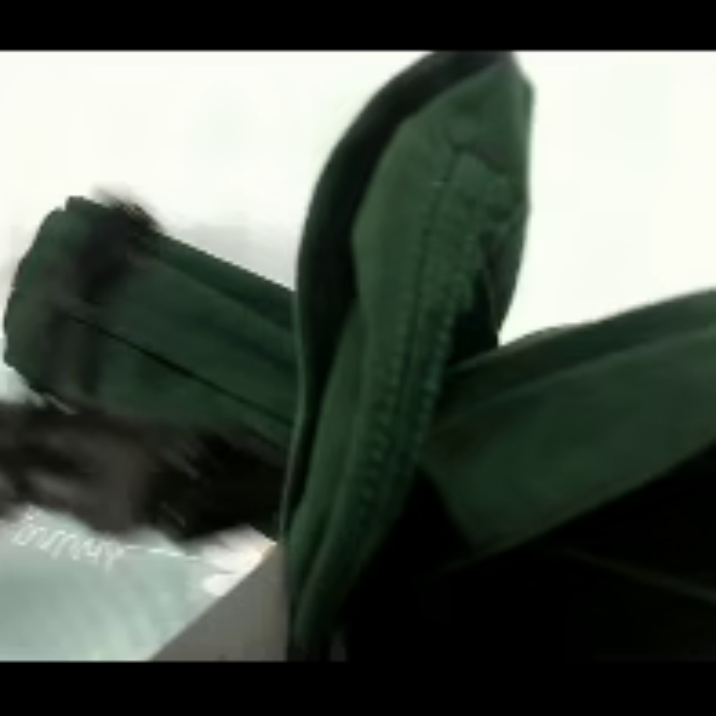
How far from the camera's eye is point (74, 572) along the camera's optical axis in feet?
1.774

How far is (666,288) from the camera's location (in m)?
0.424

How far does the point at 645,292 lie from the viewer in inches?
16.81

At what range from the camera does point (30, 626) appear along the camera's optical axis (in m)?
0.550

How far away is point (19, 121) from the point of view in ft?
1.880

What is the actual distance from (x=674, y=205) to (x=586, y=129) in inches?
2.30

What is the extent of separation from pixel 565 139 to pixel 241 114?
192 mm

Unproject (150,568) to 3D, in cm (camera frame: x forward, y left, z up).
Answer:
(52.1, 13.3, -13.5)

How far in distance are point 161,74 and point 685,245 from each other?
0.328 metres

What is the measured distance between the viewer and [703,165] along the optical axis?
0.419m

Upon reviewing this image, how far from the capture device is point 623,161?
0.432 m

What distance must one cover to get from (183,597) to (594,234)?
32.2cm

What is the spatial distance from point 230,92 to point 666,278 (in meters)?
0.274

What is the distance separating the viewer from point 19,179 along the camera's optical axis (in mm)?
571

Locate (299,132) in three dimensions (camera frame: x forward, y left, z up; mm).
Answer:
(495, 34, 132)

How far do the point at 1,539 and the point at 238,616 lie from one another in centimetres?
48.3

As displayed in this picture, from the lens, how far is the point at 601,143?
1.428ft

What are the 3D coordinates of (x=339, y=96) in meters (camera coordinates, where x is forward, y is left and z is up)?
(0.486, 0.011, 0.149)
